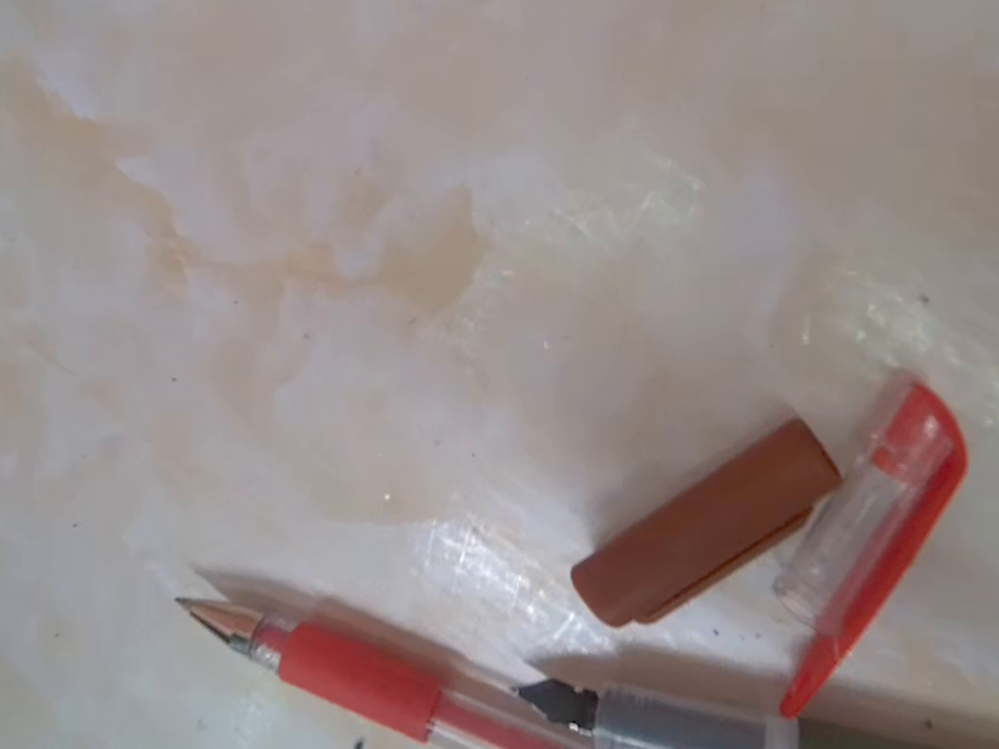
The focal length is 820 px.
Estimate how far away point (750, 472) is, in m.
0.122
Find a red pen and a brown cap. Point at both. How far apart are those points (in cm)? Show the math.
Red pen: at (322, 660), depth ≈ 14.7 cm
Brown cap: at (744, 508), depth ≈ 12.2 cm
Gap in the image plane ≈ 7.5 cm
Depth gap = 14.7 - 12.2 = 2.5 cm
Distance = √(gap in the image plane² + depth gap²) = √(7.5² + 2.5²) = 7.9 cm
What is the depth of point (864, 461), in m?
0.119
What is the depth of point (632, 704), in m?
0.133
